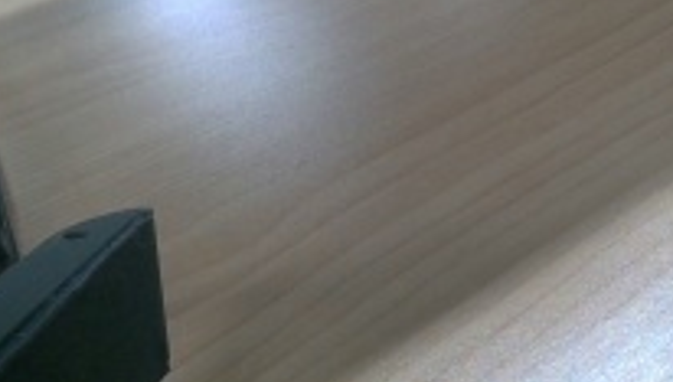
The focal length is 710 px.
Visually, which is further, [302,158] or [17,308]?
[302,158]

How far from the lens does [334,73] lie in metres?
0.225

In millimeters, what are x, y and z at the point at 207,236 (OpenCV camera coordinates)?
(-32, 12, 185)

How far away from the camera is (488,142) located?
189 millimetres

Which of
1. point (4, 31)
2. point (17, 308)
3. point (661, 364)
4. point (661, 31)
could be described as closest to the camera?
point (17, 308)

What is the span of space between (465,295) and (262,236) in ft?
0.179

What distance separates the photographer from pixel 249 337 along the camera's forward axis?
0.161 meters

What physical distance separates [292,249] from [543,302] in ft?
0.203

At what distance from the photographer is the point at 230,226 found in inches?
7.32

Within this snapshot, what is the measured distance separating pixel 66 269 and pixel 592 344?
0.342 ft

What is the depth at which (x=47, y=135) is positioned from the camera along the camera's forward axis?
230 mm

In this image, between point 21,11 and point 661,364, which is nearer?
point 661,364

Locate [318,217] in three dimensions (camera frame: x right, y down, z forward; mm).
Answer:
(-4, 7, 182)

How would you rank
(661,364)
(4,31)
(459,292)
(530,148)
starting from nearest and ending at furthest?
(661,364) < (459,292) < (530,148) < (4,31)

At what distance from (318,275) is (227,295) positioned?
0.022m

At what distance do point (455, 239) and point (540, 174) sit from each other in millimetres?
30

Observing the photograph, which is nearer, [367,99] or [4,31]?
[367,99]

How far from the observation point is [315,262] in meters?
0.172

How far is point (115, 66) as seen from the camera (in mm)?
252

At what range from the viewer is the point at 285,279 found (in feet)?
0.558

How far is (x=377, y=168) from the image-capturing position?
0.626 feet

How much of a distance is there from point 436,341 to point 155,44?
160 mm

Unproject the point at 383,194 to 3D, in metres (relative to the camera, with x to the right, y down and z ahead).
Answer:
(0.013, 0.001, 0.183)
